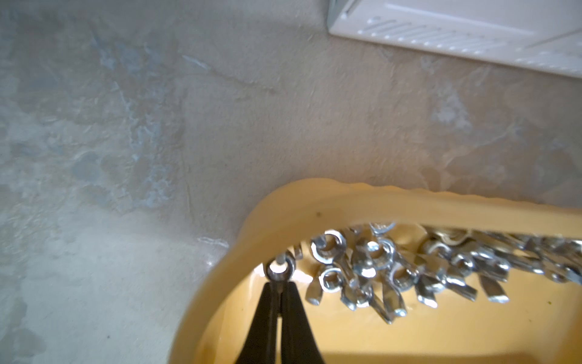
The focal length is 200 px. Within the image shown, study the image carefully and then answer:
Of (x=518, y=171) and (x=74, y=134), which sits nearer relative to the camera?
(x=74, y=134)

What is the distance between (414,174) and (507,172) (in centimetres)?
5.6

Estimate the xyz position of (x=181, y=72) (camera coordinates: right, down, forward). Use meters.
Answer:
(-0.046, -0.045, 0.093)

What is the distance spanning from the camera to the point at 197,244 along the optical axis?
0.111 meters

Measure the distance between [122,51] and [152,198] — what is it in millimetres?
64

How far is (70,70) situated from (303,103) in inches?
4.12

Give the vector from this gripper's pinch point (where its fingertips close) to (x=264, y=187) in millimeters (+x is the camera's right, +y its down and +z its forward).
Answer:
(-9, -45, 12)

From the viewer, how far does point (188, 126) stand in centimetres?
9.8

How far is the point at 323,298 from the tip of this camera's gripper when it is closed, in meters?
0.040

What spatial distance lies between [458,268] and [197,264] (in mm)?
147

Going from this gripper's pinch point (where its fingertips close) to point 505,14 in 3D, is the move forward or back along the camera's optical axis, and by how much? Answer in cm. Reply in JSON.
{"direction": "back", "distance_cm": 2.9}

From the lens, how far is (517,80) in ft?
0.347

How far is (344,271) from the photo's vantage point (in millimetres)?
111

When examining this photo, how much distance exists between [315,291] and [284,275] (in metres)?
0.023

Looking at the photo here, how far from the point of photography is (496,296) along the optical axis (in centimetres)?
11.4

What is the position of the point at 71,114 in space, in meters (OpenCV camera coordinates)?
(-0.096, -0.027, 0.093)

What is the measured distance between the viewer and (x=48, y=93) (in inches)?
3.56

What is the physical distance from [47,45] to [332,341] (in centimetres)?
20.5

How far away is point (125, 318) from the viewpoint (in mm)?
117

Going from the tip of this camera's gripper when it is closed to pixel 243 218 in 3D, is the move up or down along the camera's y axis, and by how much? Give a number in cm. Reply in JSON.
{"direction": "up", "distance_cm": 3.0}

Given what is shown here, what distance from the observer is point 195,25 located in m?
0.090

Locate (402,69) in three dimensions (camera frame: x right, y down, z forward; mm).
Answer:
(60, -50, 100)

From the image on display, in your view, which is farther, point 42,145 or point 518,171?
point 518,171

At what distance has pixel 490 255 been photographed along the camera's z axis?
4.37 inches
